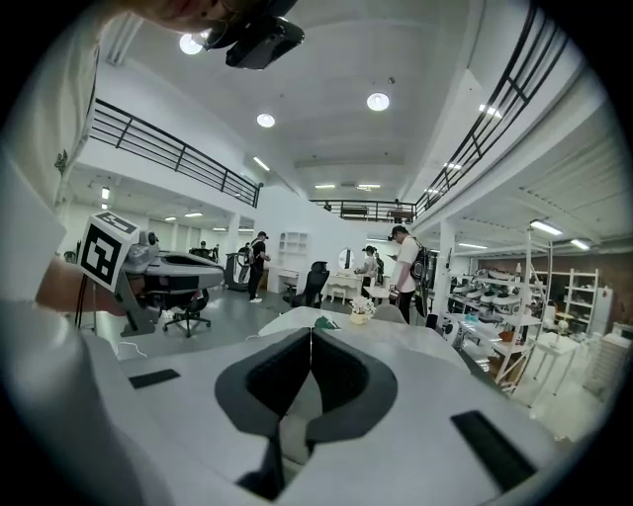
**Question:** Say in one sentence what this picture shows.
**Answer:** A fisheye view from a gripper shows a bright, white, two-level workspace with several people, tables, office chairs and shelving.

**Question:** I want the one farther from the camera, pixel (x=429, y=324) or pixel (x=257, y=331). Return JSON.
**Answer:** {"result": "pixel (x=429, y=324)"}

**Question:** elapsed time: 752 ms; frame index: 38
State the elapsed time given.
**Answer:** The elapsed time is 752 ms.

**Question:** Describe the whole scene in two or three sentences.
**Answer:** The camera looks past a pale gripper with dark jaws into a large white room with a high ceiling and railed upper walkways. A pale table with a small vase of flowers stands just ahead, with people standing beyond it and office chairs nearby. Cluttered white shelving is on the right, and a black-and-white marker block is on the left.

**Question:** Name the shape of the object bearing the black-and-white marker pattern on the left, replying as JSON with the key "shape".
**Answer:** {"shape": "cube"}

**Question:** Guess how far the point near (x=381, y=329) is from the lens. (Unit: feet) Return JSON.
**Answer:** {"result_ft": 3.2}

